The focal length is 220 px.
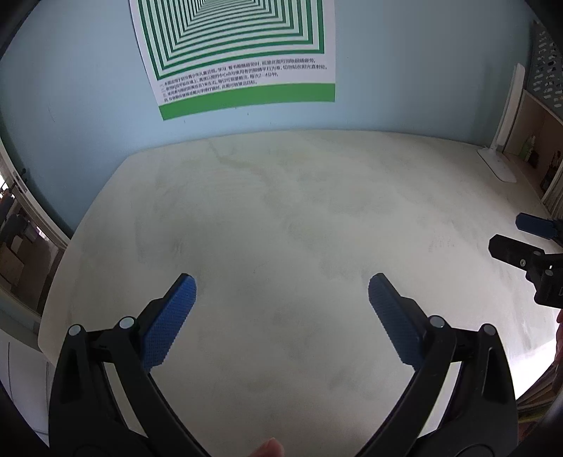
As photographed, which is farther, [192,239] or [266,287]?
[192,239]

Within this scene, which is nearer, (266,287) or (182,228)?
(266,287)

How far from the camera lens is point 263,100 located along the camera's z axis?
48.7 cm

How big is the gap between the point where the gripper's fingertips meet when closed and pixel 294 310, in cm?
13.9

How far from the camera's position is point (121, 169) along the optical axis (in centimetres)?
54.6

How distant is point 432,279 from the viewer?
0.245 meters

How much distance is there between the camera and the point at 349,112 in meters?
0.493

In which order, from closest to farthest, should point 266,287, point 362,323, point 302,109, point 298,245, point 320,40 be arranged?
1. point 362,323
2. point 266,287
3. point 298,245
4. point 320,40
5. point 302,109

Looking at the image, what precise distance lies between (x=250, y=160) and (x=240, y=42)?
29.9 centimetres

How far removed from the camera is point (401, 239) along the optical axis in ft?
0.967

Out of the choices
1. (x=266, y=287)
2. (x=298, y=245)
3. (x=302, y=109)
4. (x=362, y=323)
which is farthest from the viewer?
(x=302, y=109)

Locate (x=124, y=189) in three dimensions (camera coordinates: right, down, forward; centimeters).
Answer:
(-42.4, -8.5, 46.2)

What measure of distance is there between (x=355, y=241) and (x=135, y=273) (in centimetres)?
35.9

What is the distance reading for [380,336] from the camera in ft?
0.691

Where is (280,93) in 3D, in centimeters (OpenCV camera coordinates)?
(-0.3, -31.9, 47.0)

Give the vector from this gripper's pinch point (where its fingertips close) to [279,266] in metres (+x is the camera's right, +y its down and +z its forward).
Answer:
(-0.003, 0.027, 0.158)

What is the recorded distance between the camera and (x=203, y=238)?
332 mm

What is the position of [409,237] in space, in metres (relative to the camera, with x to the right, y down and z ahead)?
(0.200, 0.025, 0.296)

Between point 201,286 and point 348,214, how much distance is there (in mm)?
249

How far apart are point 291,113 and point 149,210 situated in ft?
1.361

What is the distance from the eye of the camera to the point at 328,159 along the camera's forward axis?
0.439 meters

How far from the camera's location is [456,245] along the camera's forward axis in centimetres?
27.1

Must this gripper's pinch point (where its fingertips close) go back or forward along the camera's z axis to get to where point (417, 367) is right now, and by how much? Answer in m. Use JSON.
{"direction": "back", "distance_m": 0.078}

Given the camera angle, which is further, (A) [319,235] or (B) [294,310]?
(A) [319,235]

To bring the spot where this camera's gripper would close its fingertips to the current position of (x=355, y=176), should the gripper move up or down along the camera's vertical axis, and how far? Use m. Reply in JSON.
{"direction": "up", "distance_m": 0.121}

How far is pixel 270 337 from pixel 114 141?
0.790 m

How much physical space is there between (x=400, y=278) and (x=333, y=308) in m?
0.104
